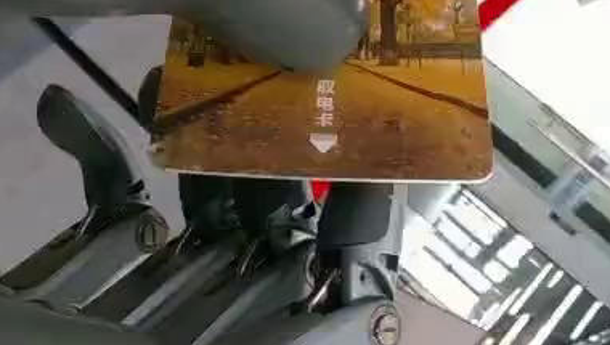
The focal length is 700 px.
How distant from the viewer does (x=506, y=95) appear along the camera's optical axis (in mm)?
3530

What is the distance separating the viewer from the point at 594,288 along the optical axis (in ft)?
13.351

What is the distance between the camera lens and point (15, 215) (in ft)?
6.888

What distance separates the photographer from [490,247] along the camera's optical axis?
165.21 inches

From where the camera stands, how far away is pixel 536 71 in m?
3.374

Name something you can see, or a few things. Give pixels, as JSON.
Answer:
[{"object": "hotel card", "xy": [390, 50]}]

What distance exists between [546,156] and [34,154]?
2634 millimetres

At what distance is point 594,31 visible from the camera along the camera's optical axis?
3.515 m

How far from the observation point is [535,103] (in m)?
3.381

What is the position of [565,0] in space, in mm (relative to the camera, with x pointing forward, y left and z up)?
(3575, -1367, 900)

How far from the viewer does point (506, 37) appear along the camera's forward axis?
11.292 ft

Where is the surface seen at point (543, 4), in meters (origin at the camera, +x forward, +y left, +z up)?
(3.553, -1.239, 0.875)
